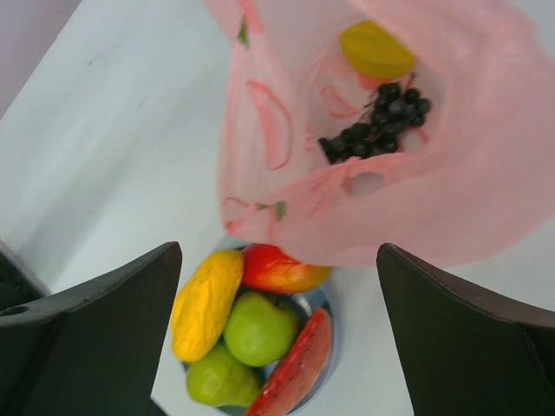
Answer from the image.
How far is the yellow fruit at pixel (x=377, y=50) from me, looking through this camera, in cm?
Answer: Approximately 40.0 cm.
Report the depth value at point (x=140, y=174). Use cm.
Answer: 50.1 cm, roughly.
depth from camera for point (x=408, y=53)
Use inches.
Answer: 15.3 in or so.
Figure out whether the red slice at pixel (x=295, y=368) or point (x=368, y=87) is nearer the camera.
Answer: The red slice at pixel (x=295, y=368), I think.
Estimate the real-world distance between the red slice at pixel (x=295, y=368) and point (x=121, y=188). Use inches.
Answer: I get 14.0 in.
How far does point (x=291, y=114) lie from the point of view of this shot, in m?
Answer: Close to 0.297 m.
